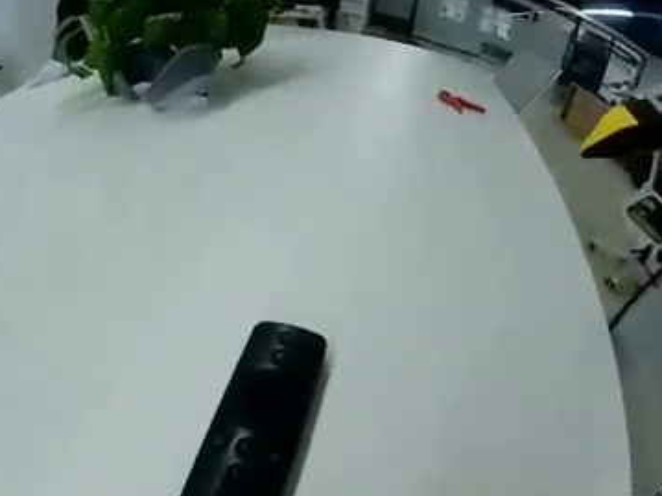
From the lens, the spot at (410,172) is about 36.9 cm away.
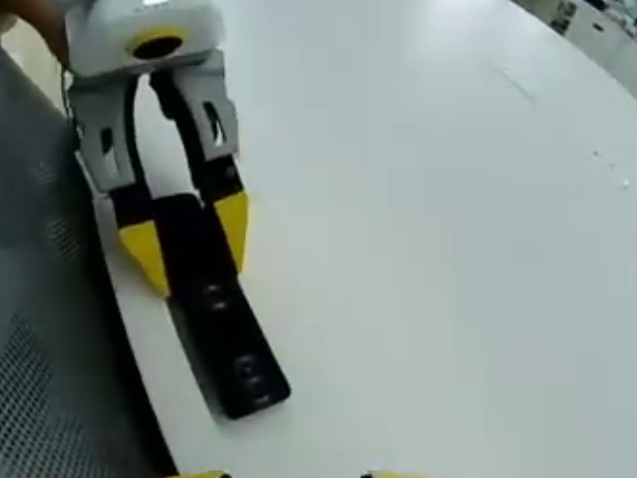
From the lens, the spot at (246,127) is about 33.2 cm away.
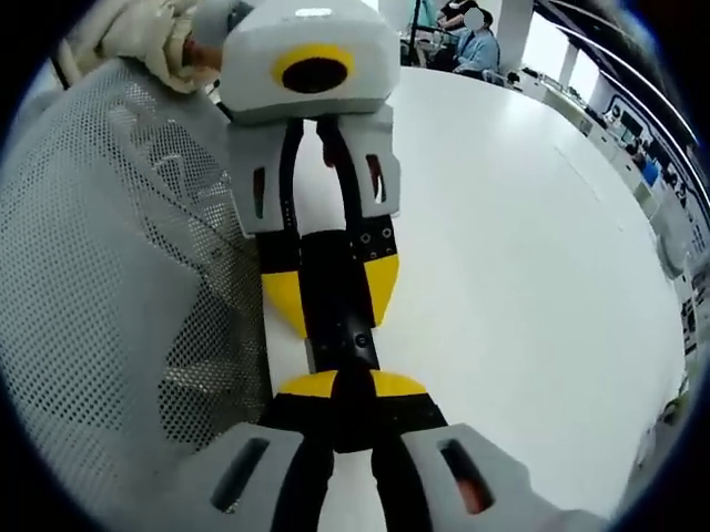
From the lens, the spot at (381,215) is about 12.1 cm away.
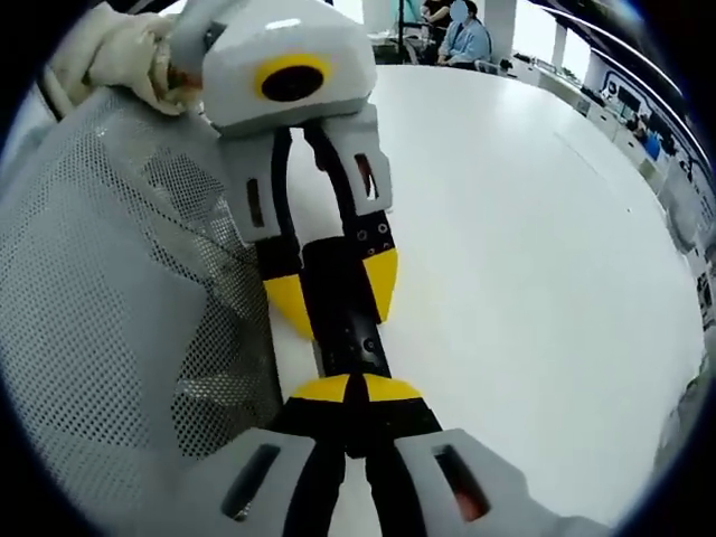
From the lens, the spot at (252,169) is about 10.2 cm away.
